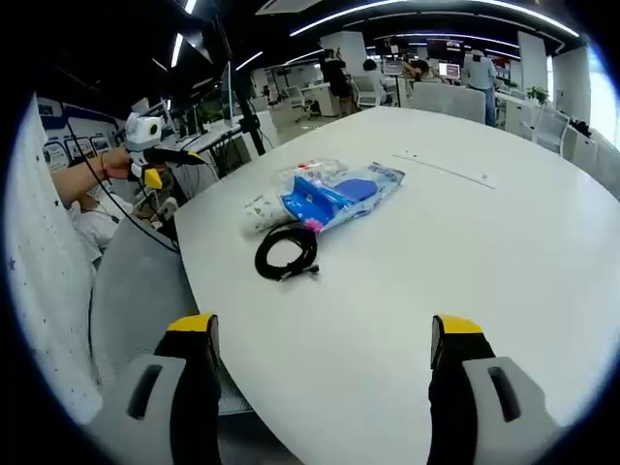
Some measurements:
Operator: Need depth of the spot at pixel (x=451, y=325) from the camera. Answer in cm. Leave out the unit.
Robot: 7.9
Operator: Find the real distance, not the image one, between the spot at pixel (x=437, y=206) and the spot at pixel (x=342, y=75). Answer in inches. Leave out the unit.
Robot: 144.2
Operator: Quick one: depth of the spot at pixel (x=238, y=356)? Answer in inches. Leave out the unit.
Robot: 8.2
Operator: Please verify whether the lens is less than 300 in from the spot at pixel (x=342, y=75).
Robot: yes
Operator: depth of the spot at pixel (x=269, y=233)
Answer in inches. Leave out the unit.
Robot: 14.2
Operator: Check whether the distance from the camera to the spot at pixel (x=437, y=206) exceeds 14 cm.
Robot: yes
